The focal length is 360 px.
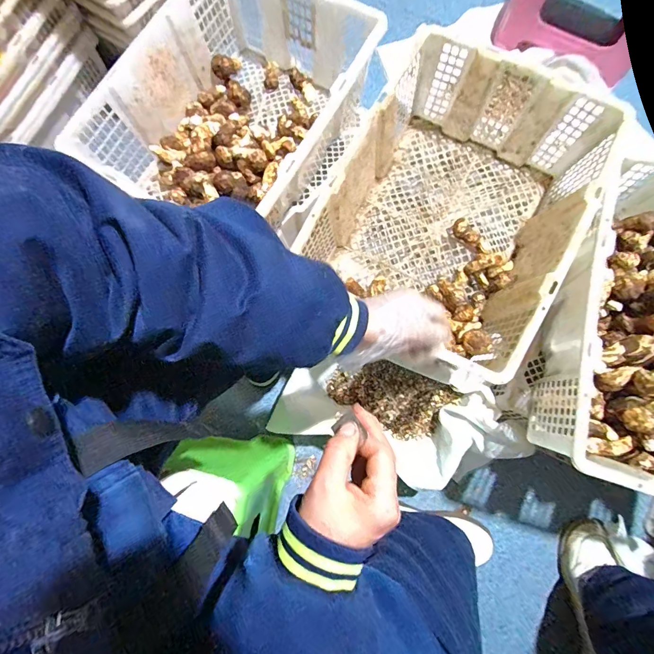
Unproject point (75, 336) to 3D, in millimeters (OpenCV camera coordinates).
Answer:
(-165, 6, 236)

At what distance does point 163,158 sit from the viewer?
2.191ft

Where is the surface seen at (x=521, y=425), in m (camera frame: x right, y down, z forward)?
(0.351, 0.177, 0.649)

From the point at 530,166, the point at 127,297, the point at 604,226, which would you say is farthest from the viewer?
the point at 530,166

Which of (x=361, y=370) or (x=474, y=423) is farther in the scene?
(x=361, y=370)

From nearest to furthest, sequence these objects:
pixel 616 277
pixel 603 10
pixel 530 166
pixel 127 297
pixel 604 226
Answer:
pixel 127 297
pixel 604 226
pixel 616 277
pixel 530 166
pixel 603 10

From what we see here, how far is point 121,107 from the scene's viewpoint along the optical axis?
61.9 centimetres

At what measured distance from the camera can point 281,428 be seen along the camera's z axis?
71.4 centimetres

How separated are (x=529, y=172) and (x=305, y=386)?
1.926 feet

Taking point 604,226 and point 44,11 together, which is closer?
point 604,226

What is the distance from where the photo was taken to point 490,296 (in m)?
0.64

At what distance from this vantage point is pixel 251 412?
0.79 m

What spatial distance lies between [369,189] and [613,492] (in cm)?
74.6

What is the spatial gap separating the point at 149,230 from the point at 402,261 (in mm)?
488

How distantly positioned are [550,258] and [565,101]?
9.66 inches

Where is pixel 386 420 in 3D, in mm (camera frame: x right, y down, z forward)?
(120, 189, 728)

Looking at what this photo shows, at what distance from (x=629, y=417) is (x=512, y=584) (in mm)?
409

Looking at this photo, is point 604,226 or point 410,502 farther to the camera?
point 410,502

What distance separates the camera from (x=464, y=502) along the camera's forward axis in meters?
0.72

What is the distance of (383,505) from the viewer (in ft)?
0.84

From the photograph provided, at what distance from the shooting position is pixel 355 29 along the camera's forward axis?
1.994ft

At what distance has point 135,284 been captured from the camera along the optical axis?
0.822 ft

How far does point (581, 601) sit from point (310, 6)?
3.730ft
